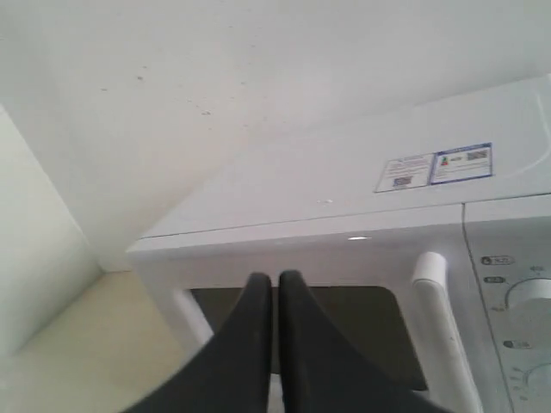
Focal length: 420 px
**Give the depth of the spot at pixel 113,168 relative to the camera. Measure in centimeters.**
92.1 cm

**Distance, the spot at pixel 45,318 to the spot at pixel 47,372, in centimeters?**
24.9 cm

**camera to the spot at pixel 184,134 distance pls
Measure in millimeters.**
785 mm

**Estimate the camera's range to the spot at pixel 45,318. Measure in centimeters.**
104.4 cm

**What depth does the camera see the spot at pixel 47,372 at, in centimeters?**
82.9 cm

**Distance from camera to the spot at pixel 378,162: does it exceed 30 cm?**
yes

